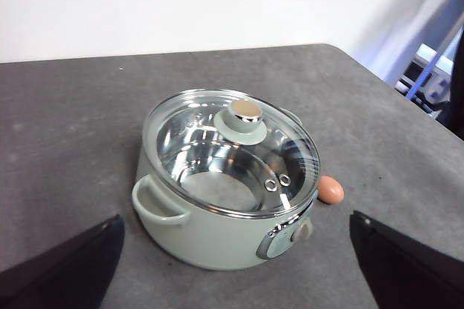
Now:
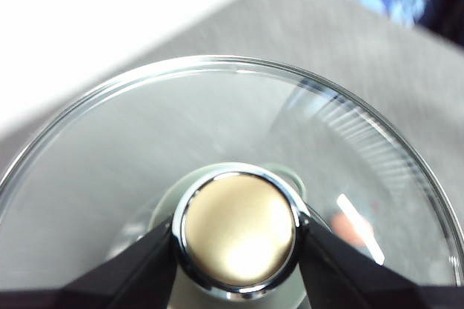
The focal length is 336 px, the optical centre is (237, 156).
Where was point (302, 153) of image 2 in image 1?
hidden
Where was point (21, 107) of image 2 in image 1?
[113, 40]
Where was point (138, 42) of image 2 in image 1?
[207, 38]
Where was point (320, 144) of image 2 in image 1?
[320, 141]
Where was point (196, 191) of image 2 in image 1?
moved
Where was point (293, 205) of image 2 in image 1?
moved
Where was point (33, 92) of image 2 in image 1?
[126, 35]
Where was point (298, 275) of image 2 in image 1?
moved
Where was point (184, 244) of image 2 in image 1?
moved
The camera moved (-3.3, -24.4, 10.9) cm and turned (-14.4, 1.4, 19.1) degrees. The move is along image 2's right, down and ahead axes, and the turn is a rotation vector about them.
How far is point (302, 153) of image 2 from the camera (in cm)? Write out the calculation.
Match in image 1: hidden, so can't triangulate
Depth ≈ 57.7 cm
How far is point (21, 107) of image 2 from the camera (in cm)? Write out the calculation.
Match in image 1: (113, 40)
Lens distortion: small
Corrected for the turn = (113, 40) rotated by (14.4, -1.4, -19.1) degrees = (39, -8)
Shift in y = -8 − 107 = -115 px
Pixels from centre = -8 − 156 = -164 px
Depth = (focal length × move down − pixels from centre × move ahead) / shift = (336 × (-24.4) − (-164) × 10.9) / (-115) = (-8198.4 − (-1787.6)) / (-115) = -6410.8 / (-115) = 55.7 cm
